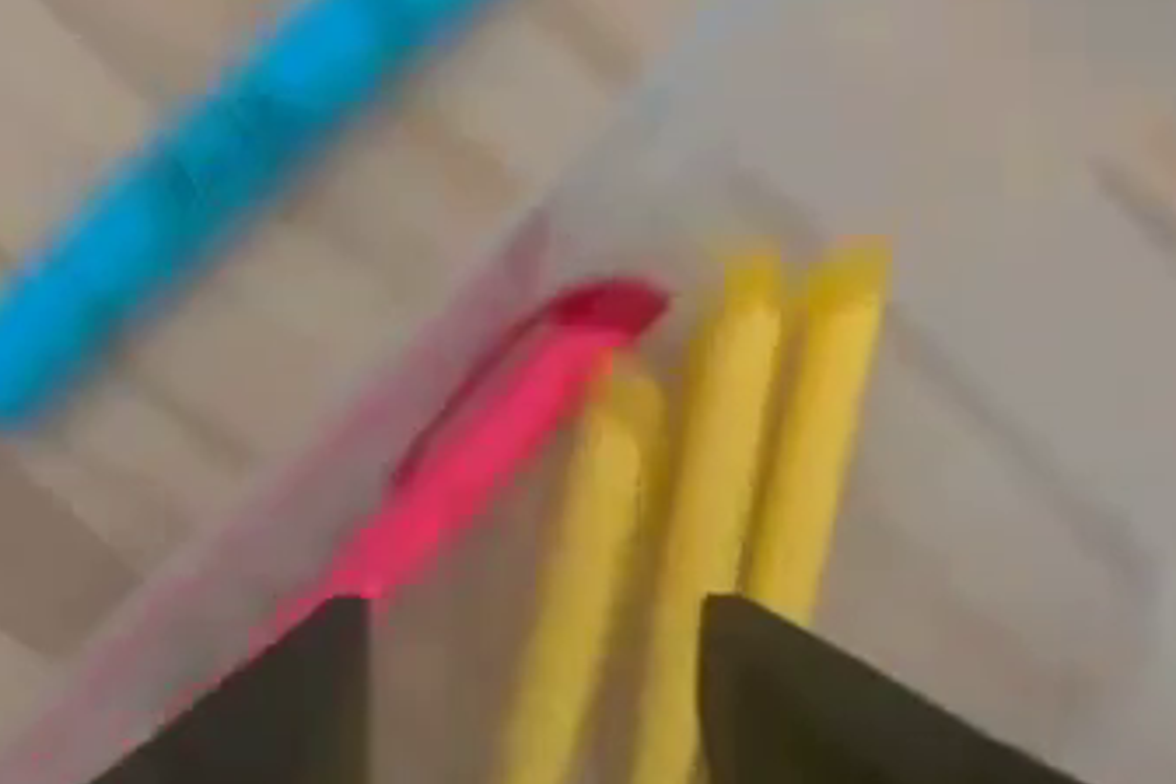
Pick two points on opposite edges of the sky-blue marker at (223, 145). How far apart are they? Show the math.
Actual size ≈ 2.1 cm
Endpoints: (187, 106), (275, 201)
Size in the image = √((275 − 187)² + (201 − 106)²) = 129 px
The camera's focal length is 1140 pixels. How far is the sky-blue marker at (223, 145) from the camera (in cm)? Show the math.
Distance from the camera = focal length × actual size / size in the image = 1140 × 2.1 / 129 = 18.6 cm
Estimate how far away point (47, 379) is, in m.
0.19
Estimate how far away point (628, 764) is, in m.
0.19
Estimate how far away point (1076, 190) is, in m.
0.20
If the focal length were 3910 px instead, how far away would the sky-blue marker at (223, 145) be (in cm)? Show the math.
Distance from the camera = focal length × actual size / size in the image = 3910 × 2.1 / 129 = 63.7 cm
